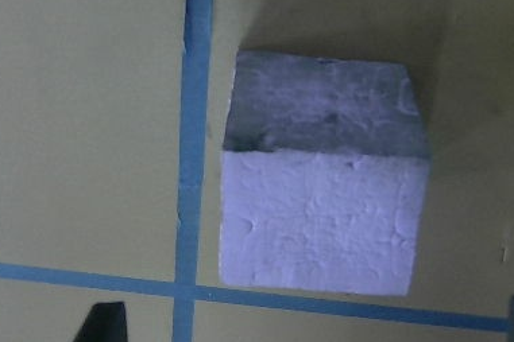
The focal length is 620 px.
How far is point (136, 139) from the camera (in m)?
0.25
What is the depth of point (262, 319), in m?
0.30
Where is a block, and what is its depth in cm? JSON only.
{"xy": [324, 156], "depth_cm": 17.6}
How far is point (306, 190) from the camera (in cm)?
18.3
